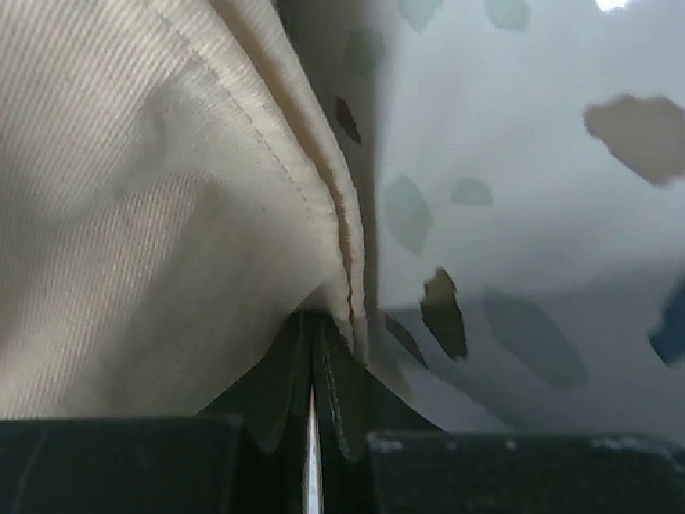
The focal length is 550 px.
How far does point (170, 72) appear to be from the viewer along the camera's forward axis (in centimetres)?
8.1

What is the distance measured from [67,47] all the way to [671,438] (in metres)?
0.096

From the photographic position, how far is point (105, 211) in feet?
0.323

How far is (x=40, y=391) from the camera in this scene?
0.346 feet

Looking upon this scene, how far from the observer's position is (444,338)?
10.3 centimetres

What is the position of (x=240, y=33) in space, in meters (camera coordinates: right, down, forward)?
(-0.015, -0.032, 0.079)

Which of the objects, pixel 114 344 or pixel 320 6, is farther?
pixel 114 344

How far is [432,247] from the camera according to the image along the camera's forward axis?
92mm

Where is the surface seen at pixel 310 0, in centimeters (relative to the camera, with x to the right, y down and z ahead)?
(-0.5, -4.1, 8.7)

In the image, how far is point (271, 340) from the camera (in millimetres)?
135

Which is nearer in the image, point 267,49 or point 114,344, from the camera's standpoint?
point 267,49

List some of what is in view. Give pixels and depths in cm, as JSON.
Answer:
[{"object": "cloth", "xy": [72, 171], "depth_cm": 9.0}]

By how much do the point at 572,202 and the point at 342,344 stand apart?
0.215 feet

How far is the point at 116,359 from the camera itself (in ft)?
0.367

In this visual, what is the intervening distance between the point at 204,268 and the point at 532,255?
2.71 inches

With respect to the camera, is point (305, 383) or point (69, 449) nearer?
point (69, 449)

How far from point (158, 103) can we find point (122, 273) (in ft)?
0.121

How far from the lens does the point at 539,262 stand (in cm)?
7.3
